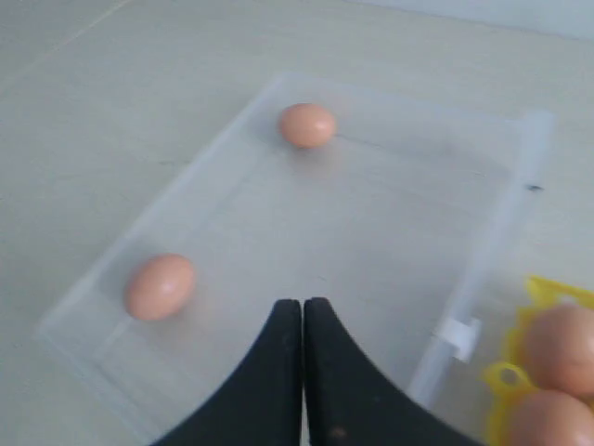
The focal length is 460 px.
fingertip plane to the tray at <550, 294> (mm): 156
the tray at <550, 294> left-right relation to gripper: right
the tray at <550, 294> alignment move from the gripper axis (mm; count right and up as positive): (164, -84)
